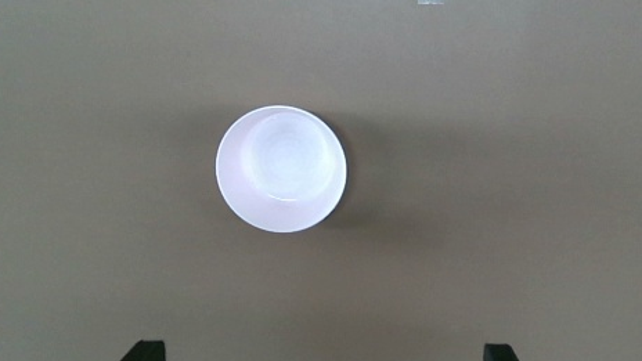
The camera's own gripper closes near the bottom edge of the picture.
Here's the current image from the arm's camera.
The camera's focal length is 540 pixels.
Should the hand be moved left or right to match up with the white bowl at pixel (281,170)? left
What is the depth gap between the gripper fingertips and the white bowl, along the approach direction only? roughly 37.5 centimetres
